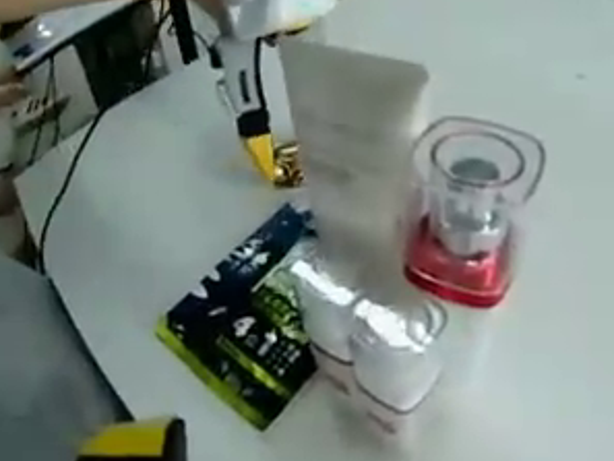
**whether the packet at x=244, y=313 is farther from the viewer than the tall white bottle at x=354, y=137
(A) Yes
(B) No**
A

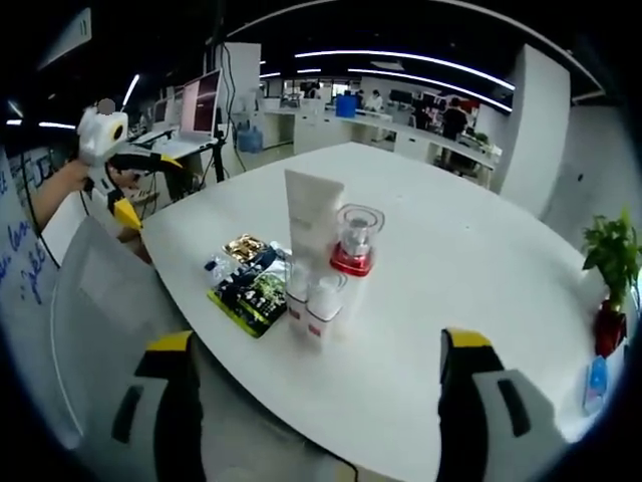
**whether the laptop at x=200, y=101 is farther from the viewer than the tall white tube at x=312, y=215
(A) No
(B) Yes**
B

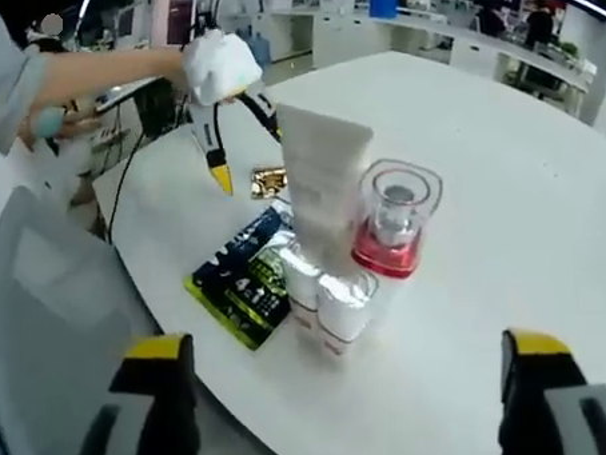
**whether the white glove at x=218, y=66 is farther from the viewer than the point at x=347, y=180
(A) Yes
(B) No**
A

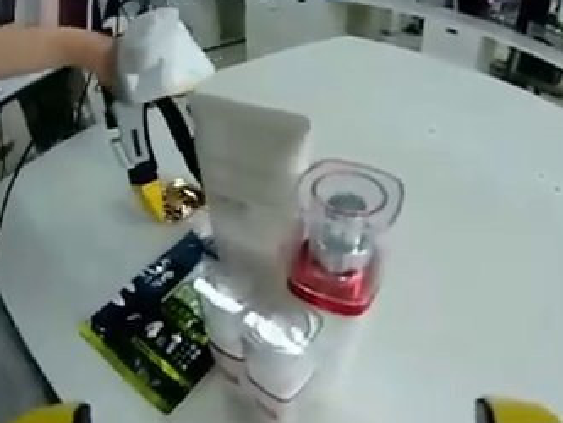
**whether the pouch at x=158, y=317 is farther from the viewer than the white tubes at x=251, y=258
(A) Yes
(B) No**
A

